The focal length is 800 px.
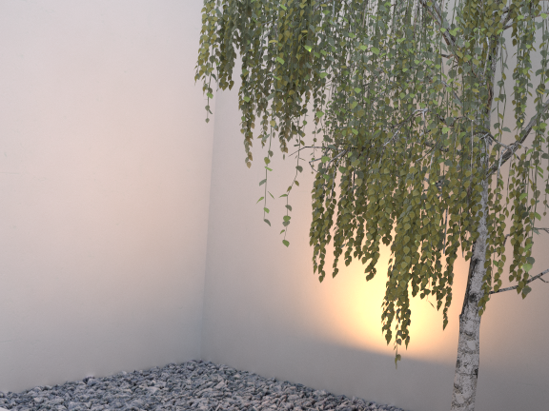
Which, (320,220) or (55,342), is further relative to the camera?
(55,342)

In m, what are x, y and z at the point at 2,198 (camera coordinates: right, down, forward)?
(-1.35, -0.02, 4.50)

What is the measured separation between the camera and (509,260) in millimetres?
3854

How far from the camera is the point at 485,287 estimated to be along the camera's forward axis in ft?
7.90

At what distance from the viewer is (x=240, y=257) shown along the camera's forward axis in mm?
5216

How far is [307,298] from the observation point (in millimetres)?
4808

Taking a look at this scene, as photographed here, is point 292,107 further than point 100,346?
No

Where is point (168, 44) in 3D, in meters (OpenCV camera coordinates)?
(-0.63, -0.96, 5.14)

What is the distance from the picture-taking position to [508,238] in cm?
386

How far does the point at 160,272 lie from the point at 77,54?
136cm

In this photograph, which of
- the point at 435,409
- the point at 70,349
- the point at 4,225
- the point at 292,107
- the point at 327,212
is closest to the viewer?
the point at 327,212

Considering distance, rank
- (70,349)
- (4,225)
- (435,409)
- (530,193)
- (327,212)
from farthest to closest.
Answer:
1. (70,349)
2. (4,225)
3. (435,409)
4. (530,193)
5. (327,212)

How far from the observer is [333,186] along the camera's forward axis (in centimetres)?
278

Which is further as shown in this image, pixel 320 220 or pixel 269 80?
pixel 269 80

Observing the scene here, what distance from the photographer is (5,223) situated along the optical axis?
14.8 feet

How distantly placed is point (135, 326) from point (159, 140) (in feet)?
3.73

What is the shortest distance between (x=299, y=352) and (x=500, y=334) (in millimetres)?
1386

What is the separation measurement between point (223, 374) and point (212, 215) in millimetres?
1035

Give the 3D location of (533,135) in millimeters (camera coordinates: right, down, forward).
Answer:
(1245, -350, 3789)

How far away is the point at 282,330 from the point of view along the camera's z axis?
4941mm

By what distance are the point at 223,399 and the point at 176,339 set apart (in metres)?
0.98

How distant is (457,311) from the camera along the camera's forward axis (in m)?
4.06

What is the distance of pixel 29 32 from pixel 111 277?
140 centimetres
